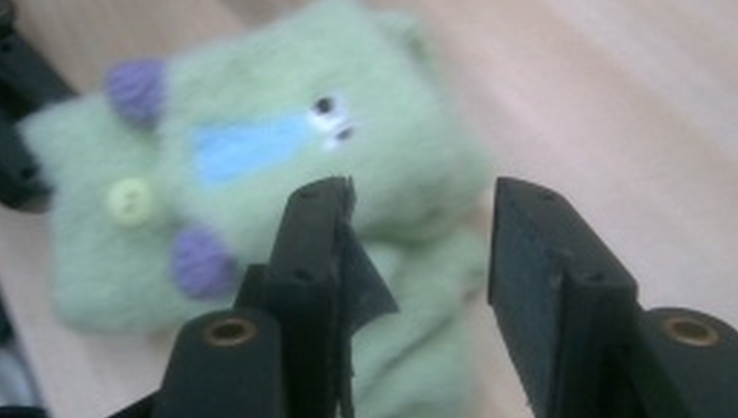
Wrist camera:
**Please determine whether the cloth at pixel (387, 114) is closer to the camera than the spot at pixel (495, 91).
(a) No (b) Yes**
(b)

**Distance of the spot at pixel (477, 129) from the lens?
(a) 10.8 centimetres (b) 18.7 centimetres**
(b)

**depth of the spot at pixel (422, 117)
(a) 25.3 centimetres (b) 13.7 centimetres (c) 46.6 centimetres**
(b)

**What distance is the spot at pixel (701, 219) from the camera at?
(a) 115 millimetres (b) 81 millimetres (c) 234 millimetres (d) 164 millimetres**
(d)

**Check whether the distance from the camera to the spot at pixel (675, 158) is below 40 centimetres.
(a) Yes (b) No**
(a)

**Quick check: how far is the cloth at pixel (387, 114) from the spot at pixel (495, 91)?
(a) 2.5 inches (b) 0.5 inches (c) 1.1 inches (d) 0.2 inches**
(a)

